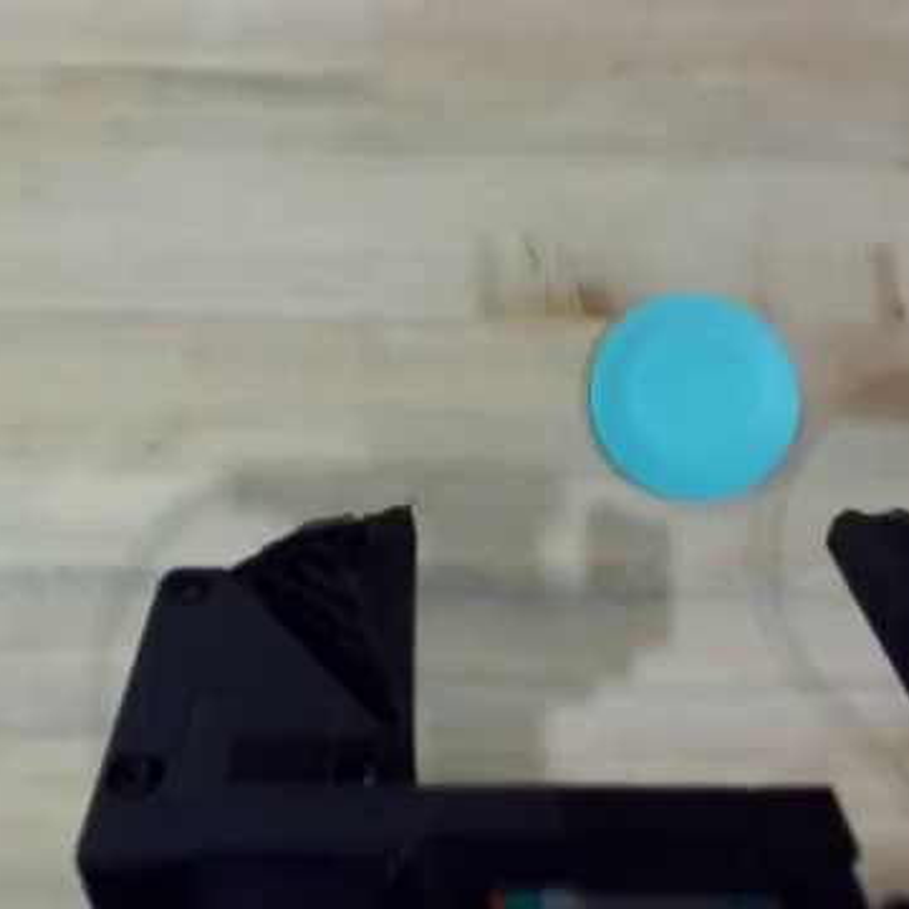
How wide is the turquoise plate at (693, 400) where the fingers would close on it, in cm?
11.6
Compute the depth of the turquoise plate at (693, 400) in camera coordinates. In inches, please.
19.7
